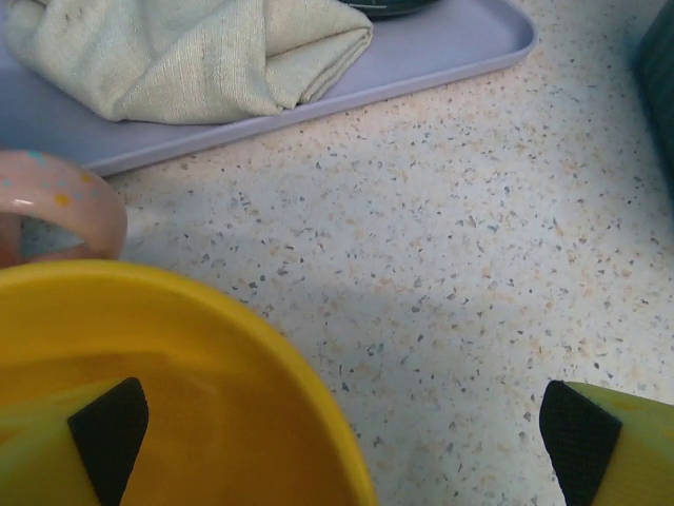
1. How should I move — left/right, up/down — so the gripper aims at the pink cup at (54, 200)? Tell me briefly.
0.06 m left and 0.04 m up, roughly.
